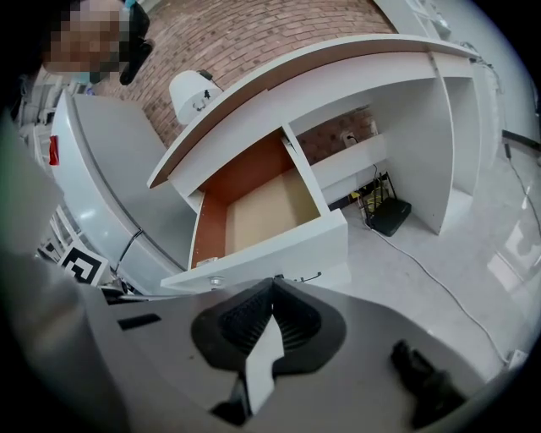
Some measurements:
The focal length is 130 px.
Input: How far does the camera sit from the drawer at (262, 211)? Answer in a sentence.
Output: From the lens, the drawer at (262, 211) is about 34.3 centimetres away.
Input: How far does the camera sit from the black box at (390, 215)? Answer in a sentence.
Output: From the lens, the black box at (390, 215) is about 57.5 centimetres away.
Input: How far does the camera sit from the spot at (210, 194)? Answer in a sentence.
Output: From the lens, the spot at (210, 194) is about 39.0 centimetres away.
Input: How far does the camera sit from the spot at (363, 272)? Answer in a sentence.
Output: From the lens, the spot at (363, 272) is about 49.1 centimetres away.
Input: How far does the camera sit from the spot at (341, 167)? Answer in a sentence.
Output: From the lens, the spot at (341, 167) is about 62.6 centimetres away.
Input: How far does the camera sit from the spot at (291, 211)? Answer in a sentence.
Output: From the lens, the spot at (291, 211) is about 29.5 centimetres away.
